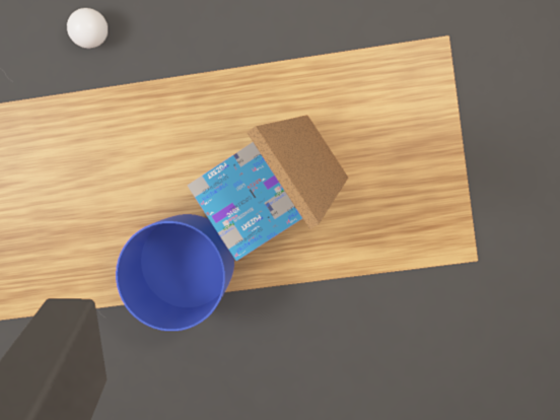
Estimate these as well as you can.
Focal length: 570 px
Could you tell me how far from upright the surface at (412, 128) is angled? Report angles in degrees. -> 90°
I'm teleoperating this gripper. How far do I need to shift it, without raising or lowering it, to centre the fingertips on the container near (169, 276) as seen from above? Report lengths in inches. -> 6.3 in
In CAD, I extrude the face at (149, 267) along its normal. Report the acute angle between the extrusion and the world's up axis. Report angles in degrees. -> 0°
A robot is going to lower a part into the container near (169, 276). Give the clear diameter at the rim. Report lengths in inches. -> 4.0 in
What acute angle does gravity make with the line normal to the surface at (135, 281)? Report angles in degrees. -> 89°
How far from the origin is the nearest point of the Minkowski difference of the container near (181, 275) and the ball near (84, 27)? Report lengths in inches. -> 7.6 in
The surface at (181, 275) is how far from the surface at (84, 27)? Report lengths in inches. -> 10.7 in
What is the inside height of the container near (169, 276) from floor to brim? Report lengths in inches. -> 2.8 in
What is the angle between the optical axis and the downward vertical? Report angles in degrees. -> 7°
